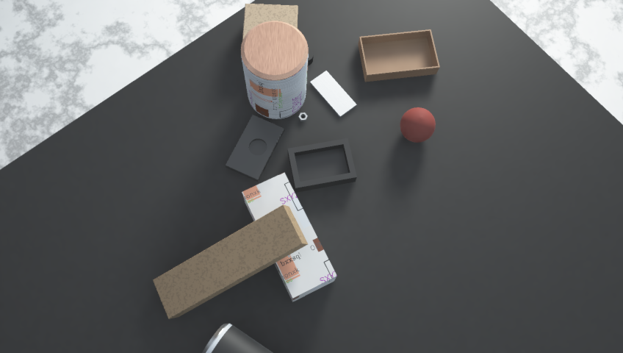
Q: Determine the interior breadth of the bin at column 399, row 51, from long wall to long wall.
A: Around 53 millimetres.
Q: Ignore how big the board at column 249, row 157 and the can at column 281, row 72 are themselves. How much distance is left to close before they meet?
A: Around 5 millimetres.
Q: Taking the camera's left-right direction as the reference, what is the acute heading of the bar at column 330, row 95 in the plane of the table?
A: Around 52°.
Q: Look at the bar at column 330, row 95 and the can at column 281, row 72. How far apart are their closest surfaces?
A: Around 9 millimetres.
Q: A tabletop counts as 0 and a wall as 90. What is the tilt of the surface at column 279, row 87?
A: Around 90°.
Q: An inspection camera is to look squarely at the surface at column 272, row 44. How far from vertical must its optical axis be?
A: Around 0°.
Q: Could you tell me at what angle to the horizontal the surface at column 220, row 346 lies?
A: Around 7°.
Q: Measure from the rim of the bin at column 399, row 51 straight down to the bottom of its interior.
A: Around 17 millimetres.
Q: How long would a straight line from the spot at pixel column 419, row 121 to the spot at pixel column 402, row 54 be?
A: Around 122 millimetres.
